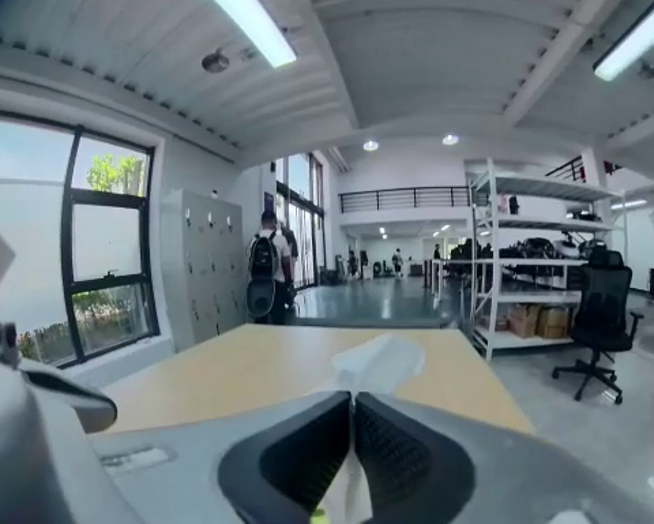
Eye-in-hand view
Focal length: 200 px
Query: Is the point at (315, 360) farther from the camera than the point at (485, 337)?
Result: no
Query: Tell me which of the point at (267, 295) and the point at (233, 378) is more distant from the lens.
Result: the point at (267, 295)
Query: Looking at this photo, what's the depth of the point at (203, 254)? (in feet)
Result: 6.5 feet
Query: Estimate depth: the point at (225, 210). (in feet)
Result: 7.5 feet
Query: For this image, determine the depth of the point at (168, 249). (in feet)
Result: 6.1 feet
